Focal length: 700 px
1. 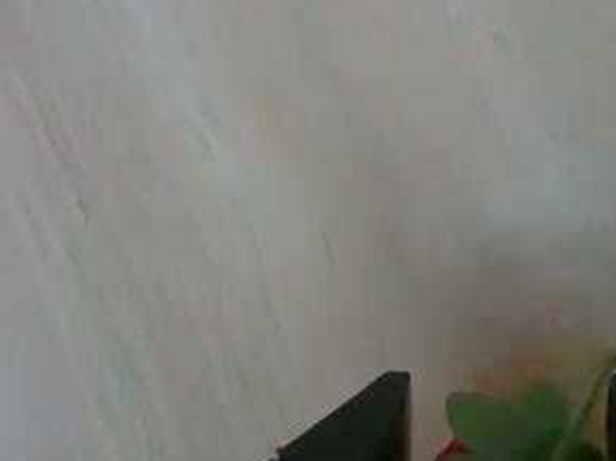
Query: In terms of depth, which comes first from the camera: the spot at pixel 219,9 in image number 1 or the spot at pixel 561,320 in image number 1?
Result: The spot at pixel 561,320 in image number 1
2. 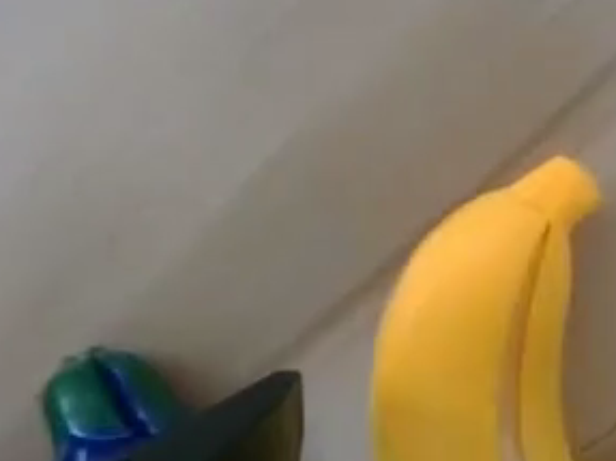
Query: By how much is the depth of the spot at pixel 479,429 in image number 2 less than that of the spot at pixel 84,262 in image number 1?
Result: 4.1 cm
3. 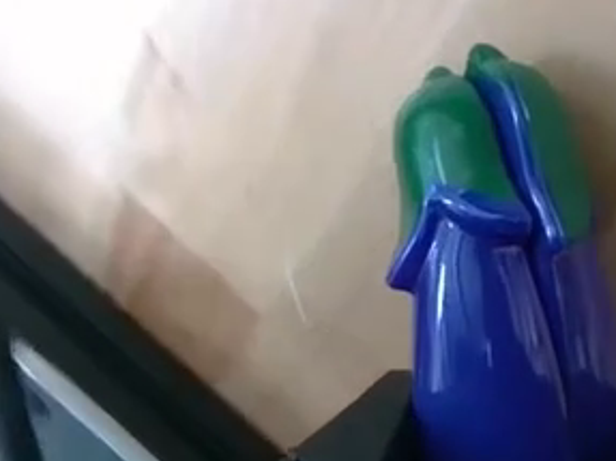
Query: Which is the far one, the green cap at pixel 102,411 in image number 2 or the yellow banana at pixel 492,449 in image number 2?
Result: The green cap
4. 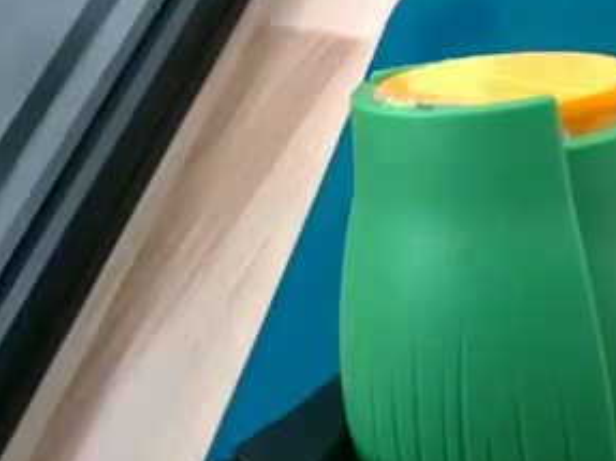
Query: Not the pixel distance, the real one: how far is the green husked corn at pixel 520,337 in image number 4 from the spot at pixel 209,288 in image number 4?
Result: 16.2 cm
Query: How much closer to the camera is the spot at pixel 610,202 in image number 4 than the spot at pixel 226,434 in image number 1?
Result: 6.9 cm
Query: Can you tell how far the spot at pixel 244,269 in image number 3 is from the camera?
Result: 14.0 cm
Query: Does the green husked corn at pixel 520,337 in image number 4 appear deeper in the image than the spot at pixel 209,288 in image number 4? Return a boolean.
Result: False
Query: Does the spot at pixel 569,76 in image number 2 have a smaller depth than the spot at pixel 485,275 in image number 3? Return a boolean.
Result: False
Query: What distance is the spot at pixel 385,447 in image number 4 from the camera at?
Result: 7.5 cm
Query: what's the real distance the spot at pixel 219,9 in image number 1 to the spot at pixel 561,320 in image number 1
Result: 8.8 cm
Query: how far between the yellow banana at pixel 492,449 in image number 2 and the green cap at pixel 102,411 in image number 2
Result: 7.7 cm
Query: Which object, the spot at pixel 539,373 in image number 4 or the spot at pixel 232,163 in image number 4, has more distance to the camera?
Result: The spot at pixel 232,163 in image number 4
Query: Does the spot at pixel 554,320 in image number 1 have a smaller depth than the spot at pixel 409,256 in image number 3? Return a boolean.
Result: False
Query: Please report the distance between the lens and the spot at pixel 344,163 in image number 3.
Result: 11.4 cm
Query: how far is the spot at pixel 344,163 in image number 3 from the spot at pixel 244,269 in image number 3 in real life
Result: 3.6 cm
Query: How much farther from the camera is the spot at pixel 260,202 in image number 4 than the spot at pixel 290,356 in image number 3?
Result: 8.1 cm
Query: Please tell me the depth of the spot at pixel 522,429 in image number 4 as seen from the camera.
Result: 6.4 cm
